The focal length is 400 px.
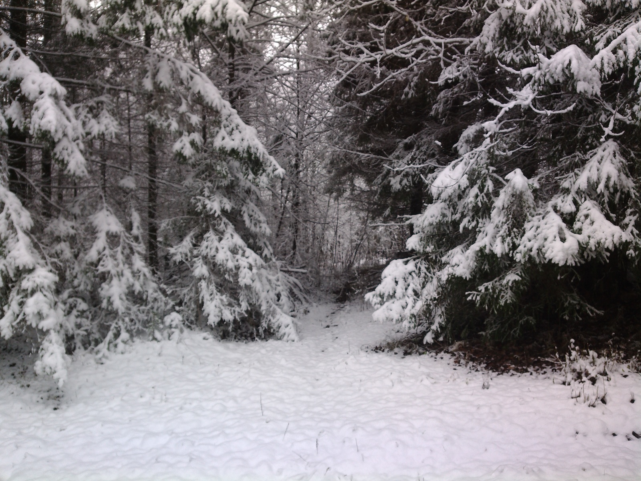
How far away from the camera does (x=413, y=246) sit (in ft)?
25.8

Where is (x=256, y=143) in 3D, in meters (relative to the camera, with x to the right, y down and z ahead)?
(-1.30, -1.97, 8.20)

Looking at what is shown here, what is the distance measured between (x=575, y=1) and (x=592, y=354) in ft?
16.9

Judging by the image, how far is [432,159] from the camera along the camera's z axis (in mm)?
9062

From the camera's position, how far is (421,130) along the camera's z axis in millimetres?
10352

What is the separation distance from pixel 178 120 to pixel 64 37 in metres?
2.76

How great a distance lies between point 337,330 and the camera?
11539 millimetres

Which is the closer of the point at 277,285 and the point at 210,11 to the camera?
the point at 210,11

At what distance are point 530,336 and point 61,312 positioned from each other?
7.96 meters

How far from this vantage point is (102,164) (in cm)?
802

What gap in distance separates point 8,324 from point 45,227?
2.05m

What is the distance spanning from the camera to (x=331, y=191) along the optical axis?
12.8 metres

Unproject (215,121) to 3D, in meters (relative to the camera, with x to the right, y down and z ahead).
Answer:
(-2.14, -2.44, 8.22)

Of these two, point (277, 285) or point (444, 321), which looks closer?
point (444, 321)

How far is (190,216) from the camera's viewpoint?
29.8 ft

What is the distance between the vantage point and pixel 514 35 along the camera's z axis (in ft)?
21.3

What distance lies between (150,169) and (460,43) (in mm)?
7538

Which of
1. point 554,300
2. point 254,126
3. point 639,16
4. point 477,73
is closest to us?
point 639,16

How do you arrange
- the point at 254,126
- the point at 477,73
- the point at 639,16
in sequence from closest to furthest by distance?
the point at 639,16, the point at 477,73, the point at 254,126

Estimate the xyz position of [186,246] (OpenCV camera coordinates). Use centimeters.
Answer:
(-295, 13, 884)

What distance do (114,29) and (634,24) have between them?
745 centimetres

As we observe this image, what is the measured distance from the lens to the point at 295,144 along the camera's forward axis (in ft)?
38.7

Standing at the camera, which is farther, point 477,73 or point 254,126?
point 254,126
